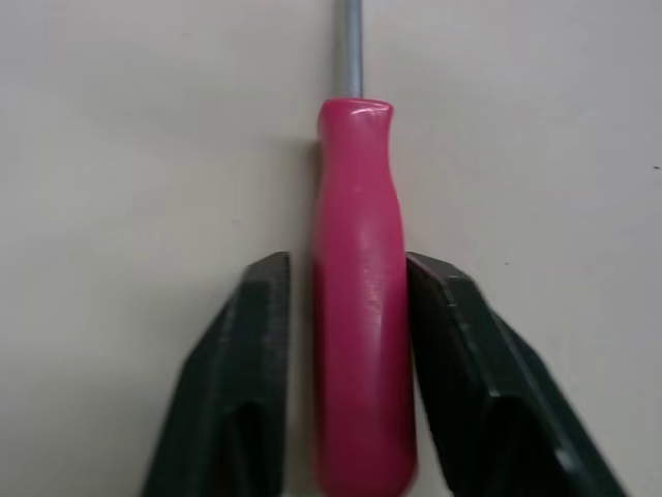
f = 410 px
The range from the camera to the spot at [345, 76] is 111 millimeters.
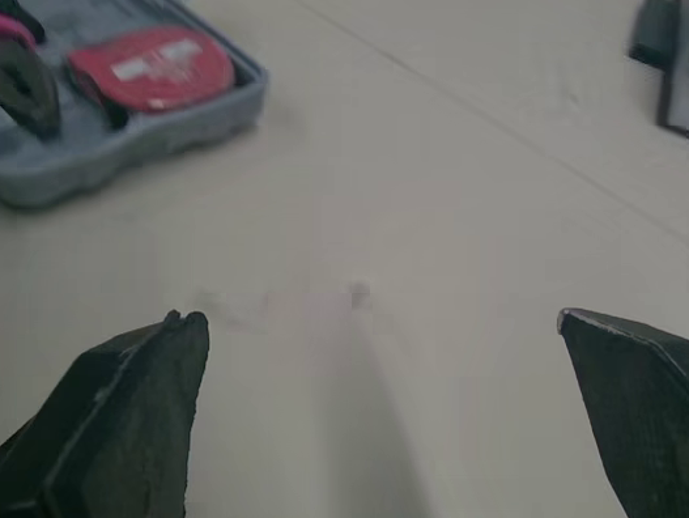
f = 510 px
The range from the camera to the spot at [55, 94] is 211 millimeters.
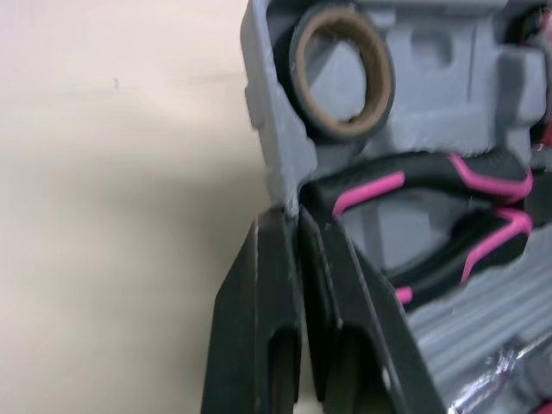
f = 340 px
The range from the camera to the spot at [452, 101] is 144 millimeters.
